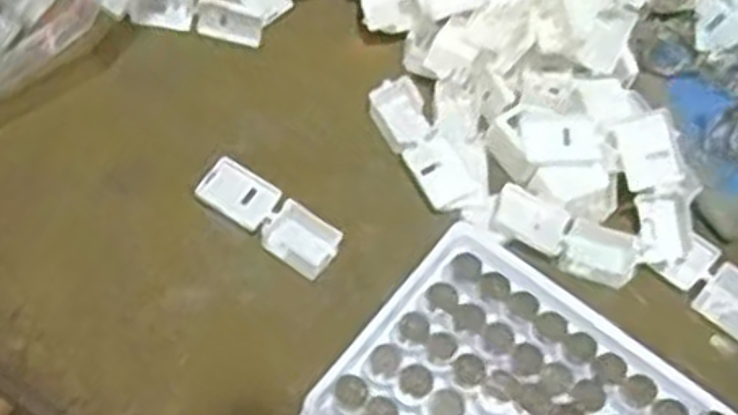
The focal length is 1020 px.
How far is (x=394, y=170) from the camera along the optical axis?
1.307 ft

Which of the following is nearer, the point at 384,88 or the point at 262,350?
the point at 262,350

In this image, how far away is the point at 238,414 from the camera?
0.34 m

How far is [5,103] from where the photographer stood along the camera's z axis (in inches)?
15.13

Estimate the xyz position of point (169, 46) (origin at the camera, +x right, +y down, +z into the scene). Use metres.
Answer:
(-0.082, -0.066, 0.417)

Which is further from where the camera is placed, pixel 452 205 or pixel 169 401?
pixel 452 205

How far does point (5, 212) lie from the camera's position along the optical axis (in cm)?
36.5

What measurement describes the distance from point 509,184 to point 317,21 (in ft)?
0.35

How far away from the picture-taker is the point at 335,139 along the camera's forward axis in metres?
0.41

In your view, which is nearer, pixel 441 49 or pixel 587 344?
pixel 587 344

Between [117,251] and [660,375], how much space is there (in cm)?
19.2

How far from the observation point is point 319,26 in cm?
42.8

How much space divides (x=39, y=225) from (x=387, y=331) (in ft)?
0.43

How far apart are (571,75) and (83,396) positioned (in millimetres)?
231

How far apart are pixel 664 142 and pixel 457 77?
79 mm

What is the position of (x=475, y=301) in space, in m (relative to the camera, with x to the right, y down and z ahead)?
(0.036, 0.033, 0.358)

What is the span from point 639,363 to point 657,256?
0.05m

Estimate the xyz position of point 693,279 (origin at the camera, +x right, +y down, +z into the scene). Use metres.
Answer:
(0.117, 0.027, 0.393)

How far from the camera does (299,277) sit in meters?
0.37

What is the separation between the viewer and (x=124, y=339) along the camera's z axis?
0.35 meters

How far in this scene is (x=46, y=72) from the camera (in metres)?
0.40
